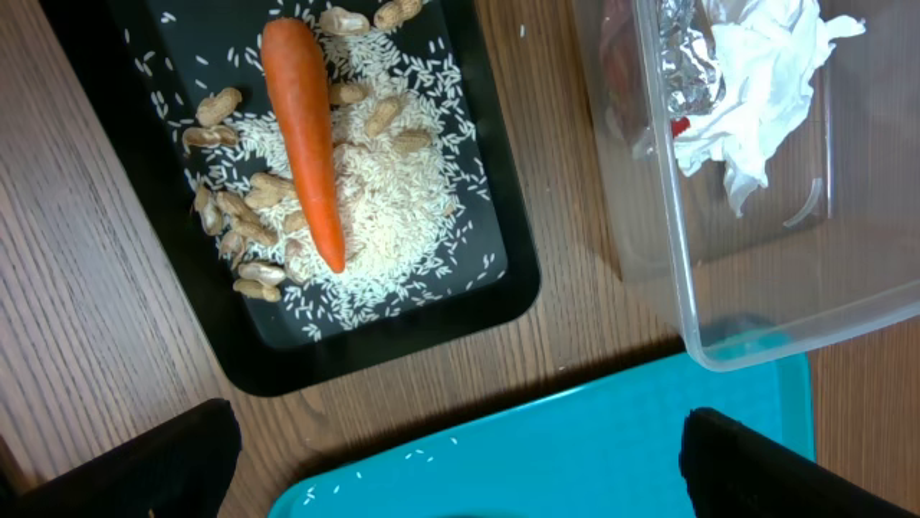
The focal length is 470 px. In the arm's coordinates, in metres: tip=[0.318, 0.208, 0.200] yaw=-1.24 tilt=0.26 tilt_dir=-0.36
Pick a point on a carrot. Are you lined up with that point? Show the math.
Carrot: pixel (292, 55)
Going straight down, the gripper lands at: (406, 233)
Error right in the picture ≈ -0.055 m
Error up in the picture ≈ 0.095 m
Picture right, in the arm's axes = (cos(yaw), sin(yaw)) = (cos(-1.24), sin(-1.24)) = (0.325, -0.946)
Picture up, in the arm's axes = (-sin(yaw), cos(yaw)) = (0.946, 0.325)
Move = error right · picture right + error up · picture up = -0.055 · (0.325, -0.946) + 0.095 · (0.946, 0.325) = (0.072, 0.083) m
Goal = tip + move = (0.318, 0.208) + (0.072, 0.083) = (0.390, 0.291) m
Length of the move = √(0.072² + 0.083²) = 0.110 m
Lined up (within 0.02 m)? 0.110 ≥ 0.02, so no
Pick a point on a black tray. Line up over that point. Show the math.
Black tray: pixel (273, 361)
Going straight down, the gripper lands at: (406, 233)
Error right in the picture ≈ -0.085 m
Error up in the picture ≈ -0.080 m
Picture right, in the arm's axes = (cos(yaw), sin(yaw)) = (cos(-1.24), sin(-1.24)) = (0.325, -0.946)
Picture up, in the arm's axes = (-sin(yaw), cos(yaw)) = (0.946, 0.325)
Move = error right · picture right + error up · picture up = -0.085 · (0.325, -0.946) + (-0.080) · (0.946, 0.325) = (-0.103, 0.054) m
Goal = tip + move = (0.318, 0.208) + (-0.103, 0.054) = (0.215, 0.262) m
Length of the move = √((-0.103)² + 0.054²) = 0.116 m
Lined up to begin with (within 0.02 m)? 0.116 ≥ 0.02, so no
